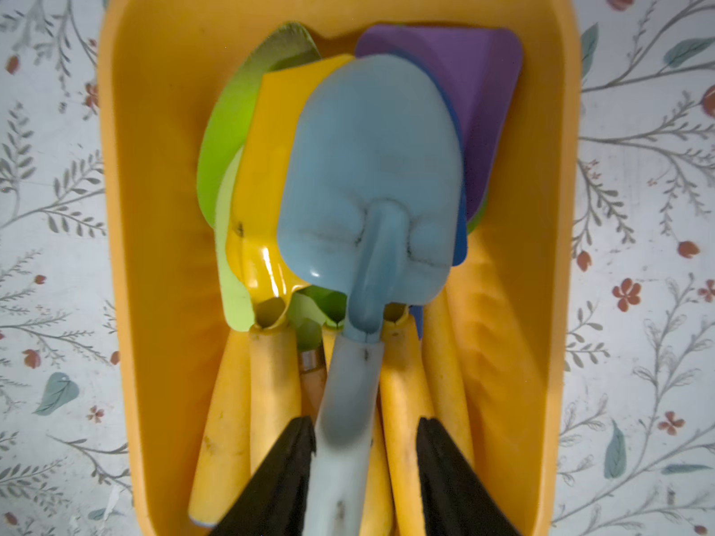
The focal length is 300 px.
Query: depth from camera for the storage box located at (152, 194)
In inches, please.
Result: About 5.0 inches
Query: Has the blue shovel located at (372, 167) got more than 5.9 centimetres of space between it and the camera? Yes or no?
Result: Yes
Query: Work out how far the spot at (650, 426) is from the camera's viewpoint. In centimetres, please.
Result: About 17.6 centimetres
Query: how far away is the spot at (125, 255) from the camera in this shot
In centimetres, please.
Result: About 11.5 centimetres
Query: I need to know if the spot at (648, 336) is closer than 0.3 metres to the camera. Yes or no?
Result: Yes
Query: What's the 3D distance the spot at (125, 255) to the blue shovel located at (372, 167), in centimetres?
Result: About 9.6 centimetres
